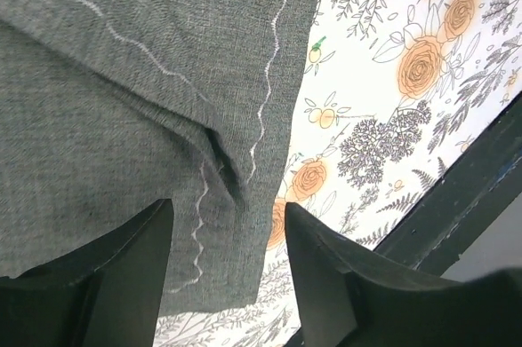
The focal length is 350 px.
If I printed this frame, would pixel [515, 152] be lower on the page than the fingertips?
No.
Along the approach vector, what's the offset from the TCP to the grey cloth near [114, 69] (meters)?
0.034 m in the pointing direction.
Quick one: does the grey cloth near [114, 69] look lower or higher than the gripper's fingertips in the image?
In the image, the grey cloth near [114, 69] appears higher than the gripper's fingertips.
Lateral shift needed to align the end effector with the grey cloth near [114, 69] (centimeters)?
For the grey cloth near [114, 69]: 4.4 cm to the left.
